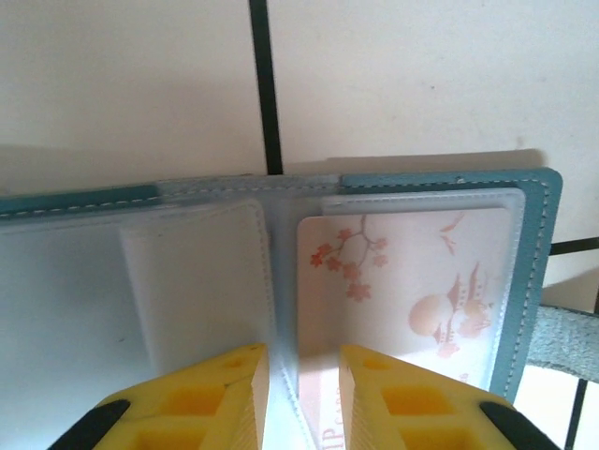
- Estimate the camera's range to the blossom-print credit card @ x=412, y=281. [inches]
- 3.8 in
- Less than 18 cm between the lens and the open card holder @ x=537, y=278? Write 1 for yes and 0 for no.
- 1
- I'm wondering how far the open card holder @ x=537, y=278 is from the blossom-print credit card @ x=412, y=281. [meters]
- 0.039 m
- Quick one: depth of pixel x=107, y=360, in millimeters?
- 92 mm
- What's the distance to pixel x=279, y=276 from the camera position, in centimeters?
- 9.3 cm
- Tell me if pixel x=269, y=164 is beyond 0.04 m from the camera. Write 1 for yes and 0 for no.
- 1
